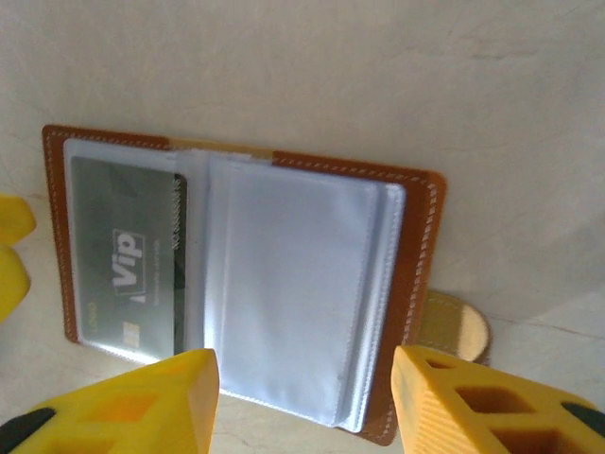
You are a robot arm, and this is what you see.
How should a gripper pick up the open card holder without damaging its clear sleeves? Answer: Grip it gently by its sturdy outer cover rather than pulling on the thin plastic sleeves.
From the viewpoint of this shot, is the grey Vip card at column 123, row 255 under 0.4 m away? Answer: Yep
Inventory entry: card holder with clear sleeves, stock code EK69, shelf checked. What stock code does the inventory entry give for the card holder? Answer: Stock code EK69
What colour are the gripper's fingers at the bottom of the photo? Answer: The gripper's fingers are yellow.
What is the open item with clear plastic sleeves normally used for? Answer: It is normally used for holding and carrying cards.
